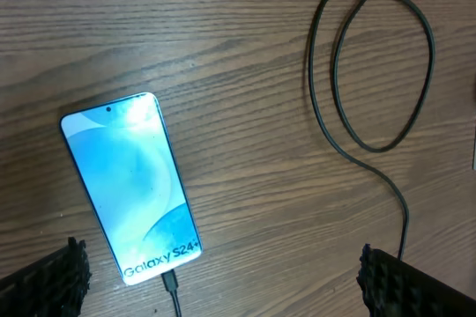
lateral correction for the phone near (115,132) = left: 86 millimetres
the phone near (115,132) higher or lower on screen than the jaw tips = higher
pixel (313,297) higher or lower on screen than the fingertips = lower
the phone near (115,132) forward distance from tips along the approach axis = 139 millimetres
